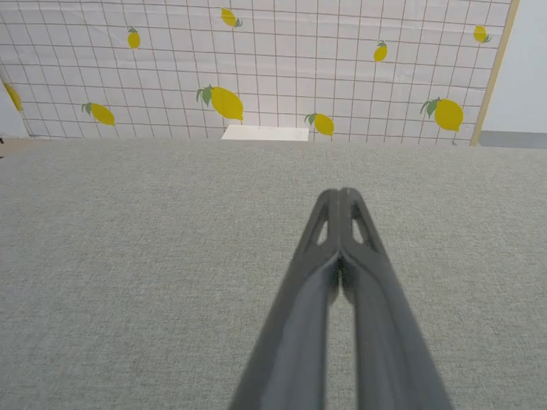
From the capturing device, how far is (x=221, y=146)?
1.369 feet

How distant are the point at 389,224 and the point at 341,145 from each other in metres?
0.159

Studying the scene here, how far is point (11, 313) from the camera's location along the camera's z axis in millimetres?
246

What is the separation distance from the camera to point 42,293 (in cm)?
25.7

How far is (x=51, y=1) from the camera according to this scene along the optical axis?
81.1 cm

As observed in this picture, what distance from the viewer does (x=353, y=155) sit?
0.387 meters

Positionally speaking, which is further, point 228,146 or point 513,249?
point 228,146

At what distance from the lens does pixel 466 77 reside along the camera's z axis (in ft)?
2.560

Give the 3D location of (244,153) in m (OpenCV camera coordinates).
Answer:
(-0.032, -0.059, 0.397)

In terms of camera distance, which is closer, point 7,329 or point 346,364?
point 346,364

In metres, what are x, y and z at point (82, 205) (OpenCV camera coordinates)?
(-0.168, -0.001, 0.334)

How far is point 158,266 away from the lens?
26.5 cm

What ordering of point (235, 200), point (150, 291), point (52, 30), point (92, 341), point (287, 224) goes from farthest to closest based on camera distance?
point (52, 30) > point (235, 200) > point (287, 224) > point (150, 291) > point (92, 341)

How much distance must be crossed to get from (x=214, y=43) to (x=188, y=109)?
193 mm

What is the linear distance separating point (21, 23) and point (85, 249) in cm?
85.8

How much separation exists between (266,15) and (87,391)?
2.551 feet

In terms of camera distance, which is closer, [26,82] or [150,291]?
[150,291]

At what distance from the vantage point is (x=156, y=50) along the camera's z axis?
85.1 cm

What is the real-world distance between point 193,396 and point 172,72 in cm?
83.7

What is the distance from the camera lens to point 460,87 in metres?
0.798

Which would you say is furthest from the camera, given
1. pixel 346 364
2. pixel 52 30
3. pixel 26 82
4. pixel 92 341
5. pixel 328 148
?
pixel 26 82

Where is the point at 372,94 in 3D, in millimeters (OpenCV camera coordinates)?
(250, -285, 842)

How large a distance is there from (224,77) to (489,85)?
667 mm
